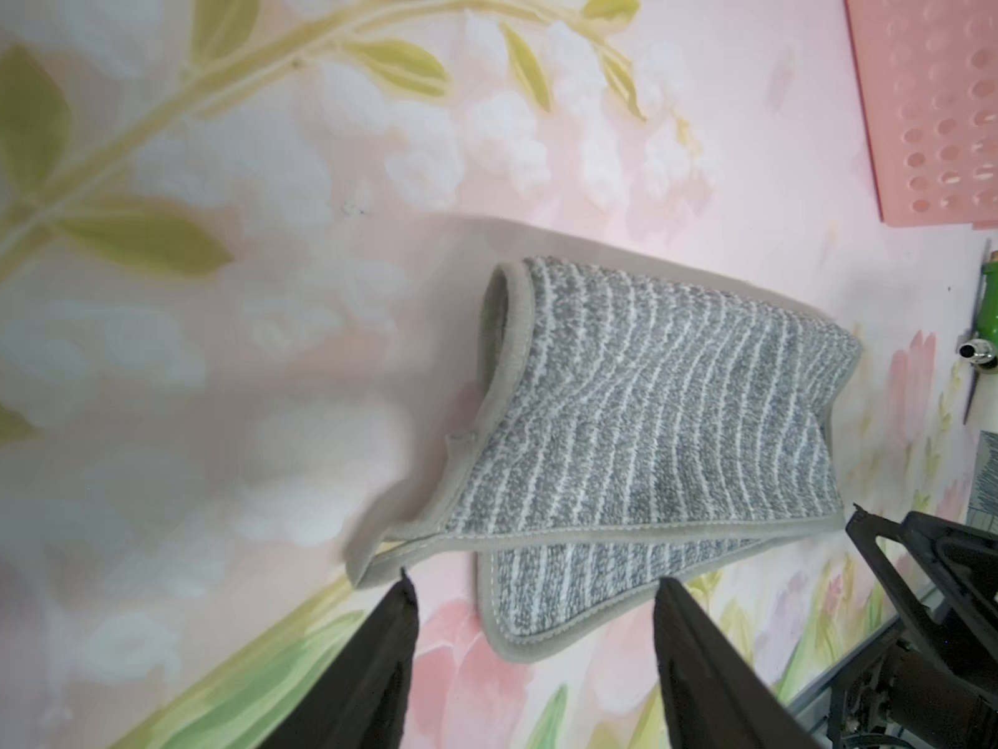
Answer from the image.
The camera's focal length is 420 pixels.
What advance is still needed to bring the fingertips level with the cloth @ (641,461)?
7.1 cm
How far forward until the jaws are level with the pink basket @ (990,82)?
19.4 cm
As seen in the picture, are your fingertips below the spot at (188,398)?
yes
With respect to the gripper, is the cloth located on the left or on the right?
right
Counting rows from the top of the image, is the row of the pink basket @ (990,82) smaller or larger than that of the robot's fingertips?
smaller
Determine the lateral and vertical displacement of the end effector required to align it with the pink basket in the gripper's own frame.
right: 23.6 cm, up: 11.2 cm
